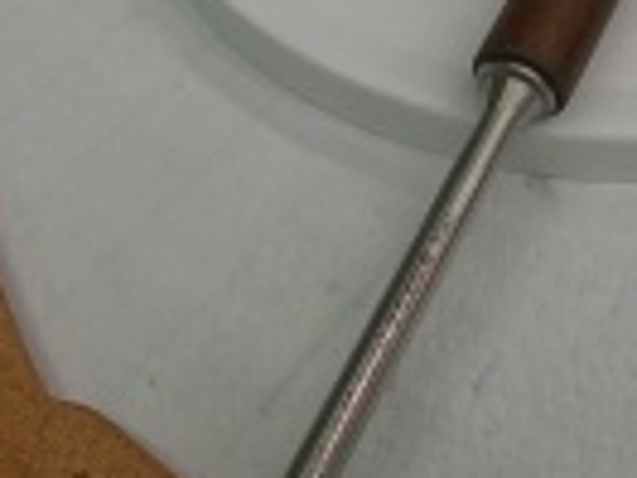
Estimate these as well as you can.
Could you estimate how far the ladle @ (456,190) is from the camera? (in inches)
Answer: 6.3 inches.
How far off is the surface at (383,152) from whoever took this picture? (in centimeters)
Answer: It's 19.1 centimeters away.
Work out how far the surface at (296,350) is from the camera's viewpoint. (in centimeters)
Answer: The camera is 17.4 centimeters from the surface at (296,350).
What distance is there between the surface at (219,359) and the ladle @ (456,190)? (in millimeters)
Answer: I'd say 48 millimeters.
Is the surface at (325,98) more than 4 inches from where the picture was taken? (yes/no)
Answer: Yes
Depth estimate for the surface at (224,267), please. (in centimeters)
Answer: Around 18.2 centimeters.
